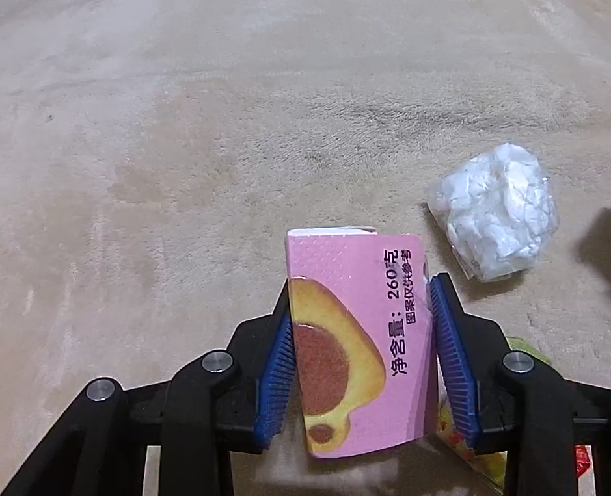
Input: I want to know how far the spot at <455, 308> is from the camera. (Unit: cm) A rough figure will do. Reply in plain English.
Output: From where the picture was taken, the spot at <455, 308> is about 10 cm away.
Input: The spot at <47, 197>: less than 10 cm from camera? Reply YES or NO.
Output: NO
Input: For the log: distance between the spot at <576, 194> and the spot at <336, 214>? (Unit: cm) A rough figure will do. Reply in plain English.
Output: The straight-line distance between the spot at <576, 194> and the spot at <336, 214> is 13 cm.
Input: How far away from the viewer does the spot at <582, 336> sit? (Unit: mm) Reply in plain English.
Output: The camera is separated from the spot at <582, 336> by 144 mm.
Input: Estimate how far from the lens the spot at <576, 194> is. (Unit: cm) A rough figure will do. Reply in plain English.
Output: Seen from the camera, the spot at <576, 194> lies at a depth of 18 cm.
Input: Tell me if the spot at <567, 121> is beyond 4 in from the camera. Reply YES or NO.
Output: YES
